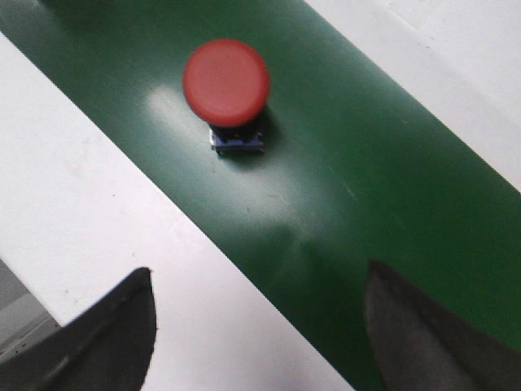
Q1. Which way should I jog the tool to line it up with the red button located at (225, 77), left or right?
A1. left

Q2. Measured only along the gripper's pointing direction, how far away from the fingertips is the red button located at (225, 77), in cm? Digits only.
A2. 8.4

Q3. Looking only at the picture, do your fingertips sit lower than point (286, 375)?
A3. no

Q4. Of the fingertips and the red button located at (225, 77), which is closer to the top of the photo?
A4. the red button located at (225, 77)

